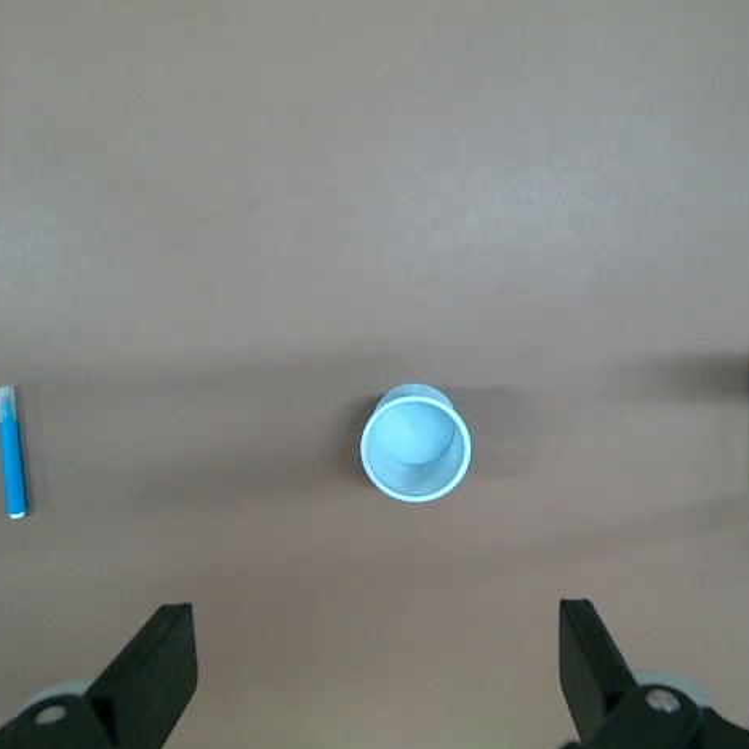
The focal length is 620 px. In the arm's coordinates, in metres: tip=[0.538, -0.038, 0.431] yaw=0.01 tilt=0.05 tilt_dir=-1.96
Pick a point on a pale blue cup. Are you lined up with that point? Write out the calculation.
Pale blue cup: at (415, 442)
Where the gripper would land: (411, 373)
Error right in the image ≈ 0.002 m
Error up in the image ≈ -0.065 m
Image right, in the arm's axes = (cos(yaw), sin(yaw)) = (cos(0.01), sin(0.01)) = (1.000, 0.010)
Image up, in the arm's axes = (-sin(yaw), cos(yaw)) = (-0.010, 1.000)
Move = error right · image right + error up · image up = 0.002 · (1.000, 0.010) + (-0.065) · (-0.010, 1.000) = (0.003, -0.065) m
New position = tip + move = (0.538, -0.038) + (0.003, -0.065) = (0.541, -0.103) m
Length of the move = √(0.003² + (-0.065)²) = 0.065 m
Lined up (within 0.02 m)? 0.065 ≥ 0.02, so no
